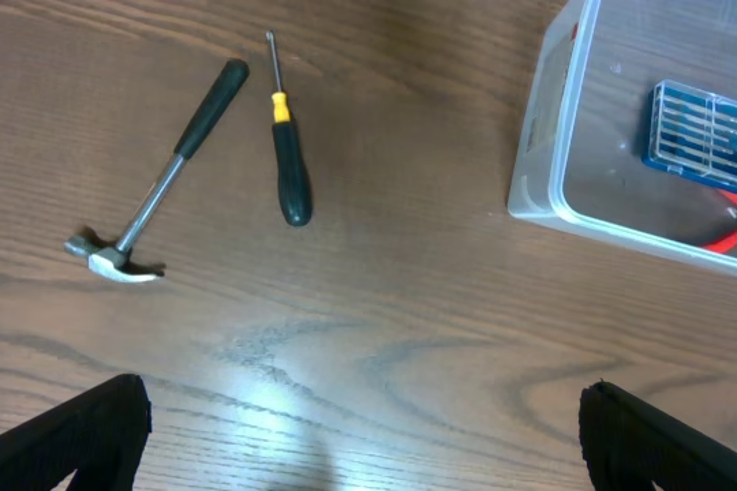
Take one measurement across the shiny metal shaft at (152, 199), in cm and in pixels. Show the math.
Physical size ≈ 8.2 cm
Opposite edges: (119, 251), (181, 156)
Size in the image = √((181 - 119)² + (251 - 156)²) = 113 px
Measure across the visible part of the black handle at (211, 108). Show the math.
Physical size ≈ 8.3 cm
Opposite edges: (182, 156), (242, 61)
Size in the image = √((242 - 182)² + (156 - 61)²) = 112 px
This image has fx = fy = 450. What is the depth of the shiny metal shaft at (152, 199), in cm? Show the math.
Distance = focal length × physical size / size in the image = 450 × 8.2 / 113 = 32.7 cm
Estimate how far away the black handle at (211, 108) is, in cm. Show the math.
Distance = focal length × physical size / size in the image = 450 × 8.3 / 112 = 33.3 cm
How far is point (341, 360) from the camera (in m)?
0.34
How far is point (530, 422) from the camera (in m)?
0.35
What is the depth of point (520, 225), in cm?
35.2
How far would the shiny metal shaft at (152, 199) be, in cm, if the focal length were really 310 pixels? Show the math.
Distance = focal length × physical size / size in the image = 310 × 8.2 / 113 = 22.5 cm
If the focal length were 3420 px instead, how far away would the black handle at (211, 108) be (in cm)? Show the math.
Distance = focal length × physical size / size in the image = 3420 × 8.3 / 112 = 253.4 cm
